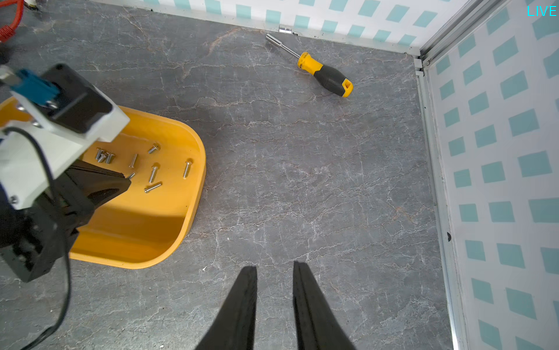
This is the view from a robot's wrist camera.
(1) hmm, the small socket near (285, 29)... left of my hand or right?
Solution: From what I can see, right.
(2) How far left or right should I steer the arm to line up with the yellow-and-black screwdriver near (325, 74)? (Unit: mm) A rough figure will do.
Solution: Should be 86 mm right.
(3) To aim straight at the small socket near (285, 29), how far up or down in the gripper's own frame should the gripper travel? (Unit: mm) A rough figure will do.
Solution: About 148 mm up.
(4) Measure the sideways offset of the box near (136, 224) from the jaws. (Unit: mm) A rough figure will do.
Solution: Something like 200 mm left.
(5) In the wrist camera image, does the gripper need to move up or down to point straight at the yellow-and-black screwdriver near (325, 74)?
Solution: Move up in the image.
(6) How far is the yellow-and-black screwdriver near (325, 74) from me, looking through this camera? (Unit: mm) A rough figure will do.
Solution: The yellow-and-black screwdriver near (325, 74) sits about 353 mm away.
